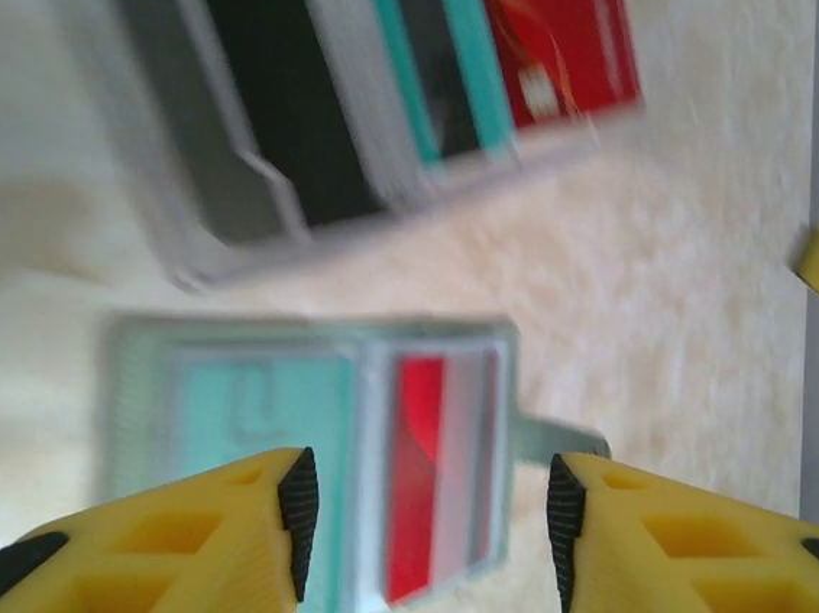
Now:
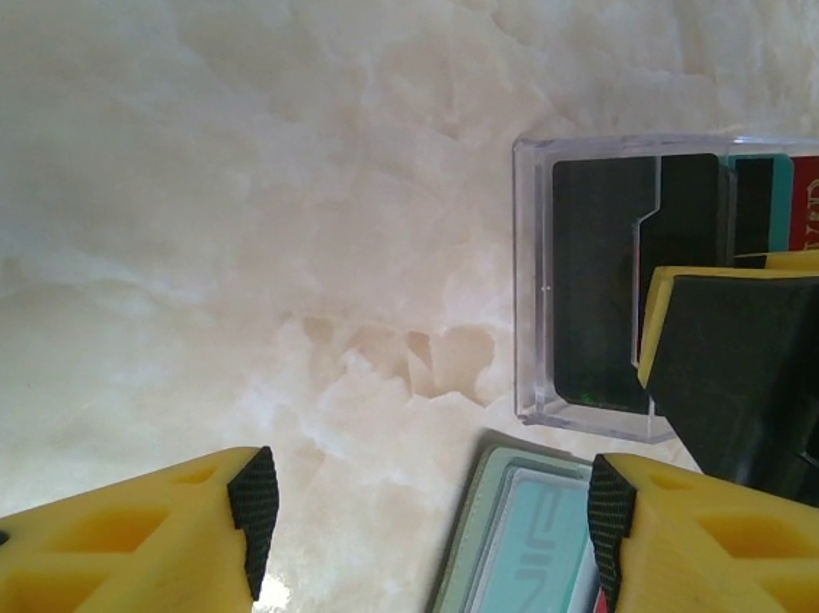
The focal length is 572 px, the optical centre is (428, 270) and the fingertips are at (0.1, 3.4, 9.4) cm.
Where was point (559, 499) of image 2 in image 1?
[272, 375]
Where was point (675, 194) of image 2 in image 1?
out of view
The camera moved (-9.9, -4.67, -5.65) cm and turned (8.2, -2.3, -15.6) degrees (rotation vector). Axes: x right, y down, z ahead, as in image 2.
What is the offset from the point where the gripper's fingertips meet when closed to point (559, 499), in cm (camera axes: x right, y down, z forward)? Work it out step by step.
In image 1: (272, 375)
Lens distortion: small
Without the rotation = (272, 375) rotated by (-8.2, 2.3, 15.6) degrees = (258, 415)
Parallax in x = 258 - 559 = -301 px
Pixels from centre = 258 - 428 = -170 px
Depth = (focal length * move right - pixels from centre * move ahead) / parallax = (572 * (-9.9) - (-170) * (-5.65)) / (-301) = (-5662.8 - 960.5) / (-301) = -6623.3 / (-301) = 22.0 cm
Right of the camera = (x - centre x) * depth / focal length = (559 - 428) * 22.0 / 572 = 5.0 cm
Down from the camera = (y - centre y) * depth / focal length = (499 - 270) * 22.0 / 572 = 8.8 cm
Offset = (right, down, depth) - fingertips = (5.0, 8.8, 22.0) - (0.1, 3.4, 9.4) = (4.9, 5.4, 12.6) cm
If I closed now, would that point be between the fingertips? no
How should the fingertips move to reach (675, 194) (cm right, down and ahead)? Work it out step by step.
In image 1: out of view, so can't triangulate
Depth ≈ 18.0 cm
Right of the camera = (x - centre x) * depth / focal length = (675 - 428) * 18.0 / 572 = 7.8 cm
Down from the camera = (y - centre y) * depth / focal length = (194 - 270) * 18.0 / 572 = -2.4 cm
Offset = (right, down, depth) - fingertips = (7.8, -2.4, 18.0) - (0.1, 3.4, 9.4) = (7.7, -5.8, 8.6) cm
If I closed now, would that point be between the fingertips? no
